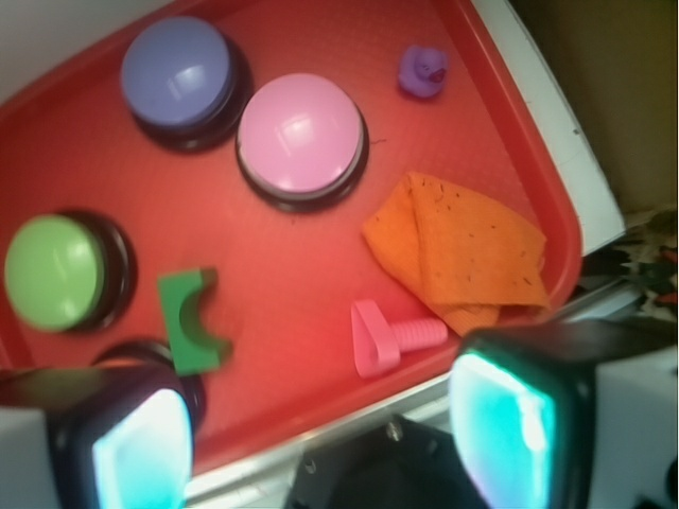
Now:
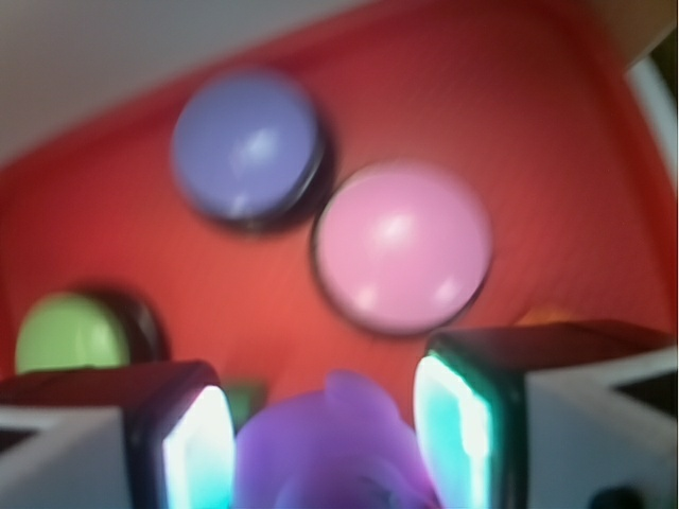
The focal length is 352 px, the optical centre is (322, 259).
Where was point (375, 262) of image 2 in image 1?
[281, 145]
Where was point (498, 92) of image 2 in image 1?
[370, 23]
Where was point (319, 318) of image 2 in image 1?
[251, 206]
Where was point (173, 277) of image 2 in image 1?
[131, 191]
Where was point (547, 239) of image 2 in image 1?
[415, 127]
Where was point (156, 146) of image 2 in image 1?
[106, 90]
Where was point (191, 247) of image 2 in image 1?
[143, 166]
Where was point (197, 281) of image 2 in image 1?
[152, 192]
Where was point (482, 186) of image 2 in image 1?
[363, 93]
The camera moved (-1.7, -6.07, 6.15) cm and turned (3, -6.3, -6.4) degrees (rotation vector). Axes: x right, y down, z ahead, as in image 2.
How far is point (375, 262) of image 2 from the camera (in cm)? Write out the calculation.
In image 1: (281, 145)
Lens distortion: small
With the camera's turn undone = (281, 145) rotated by (-3, 6.3, 6.4) degrees = (332, 164)
Disparity in y = 164 - 262 = -98 px
Pixels from centre = 164 - 259 = -95 px
Depth = (focal length × move down - pixels from centre × move ahead) / disparity = (352 × (-6.07) - (-95) × 6.15) / (-98) = (-2136.64 - (-584.25)) / (-98) = -1552.39 / (-98) = 15.8 cm
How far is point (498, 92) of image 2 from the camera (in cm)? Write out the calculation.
In image 1: (370, 23)
Lens distortion: too large to triangulate
Estimated depth ≈ 18.9 cm
